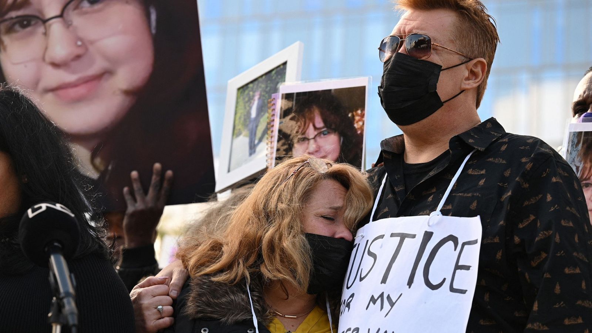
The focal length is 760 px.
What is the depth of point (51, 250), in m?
2.160
